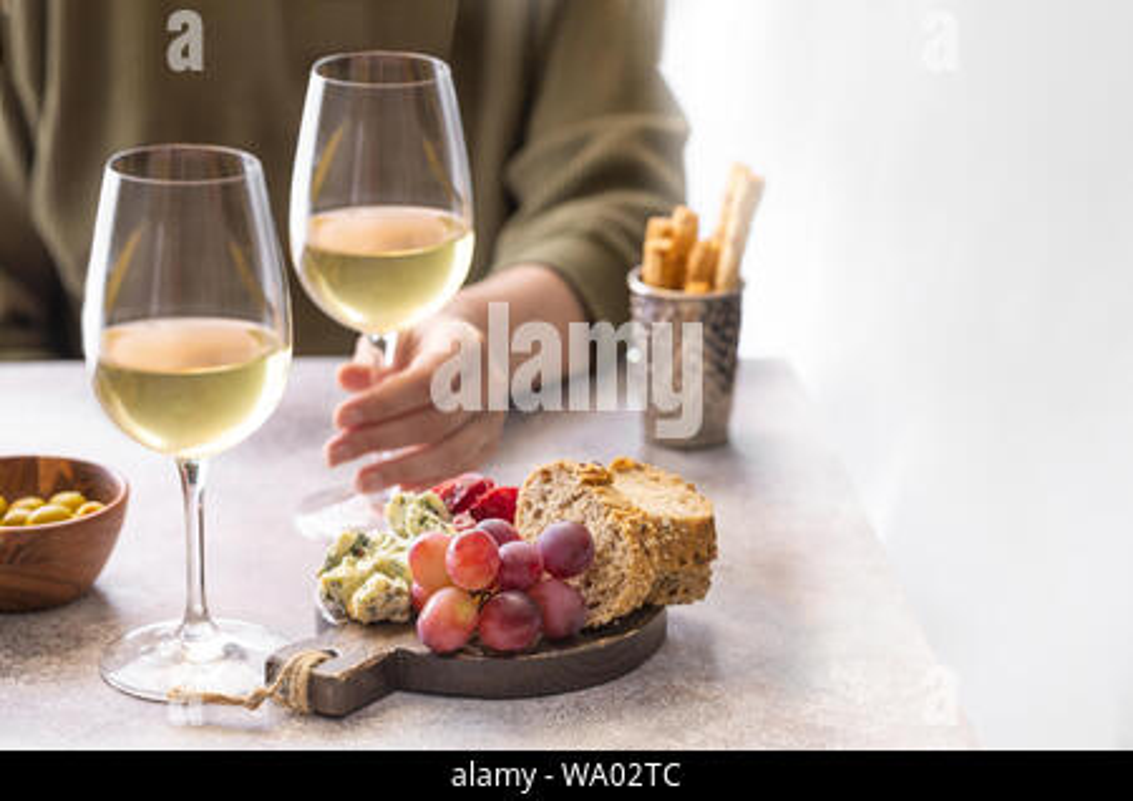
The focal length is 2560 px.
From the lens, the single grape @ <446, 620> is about 1.02 meters away.
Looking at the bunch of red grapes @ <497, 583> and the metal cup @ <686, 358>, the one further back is the metal cup.
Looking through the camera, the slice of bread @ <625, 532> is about 1.05 meters away.
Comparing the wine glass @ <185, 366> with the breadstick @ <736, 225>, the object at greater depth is the breadstick.
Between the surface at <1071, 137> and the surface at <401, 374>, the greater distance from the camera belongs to the surface at <1071, 137>.
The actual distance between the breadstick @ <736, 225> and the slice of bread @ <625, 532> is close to 0.31 meters.
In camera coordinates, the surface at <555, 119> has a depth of 1.55 meters.
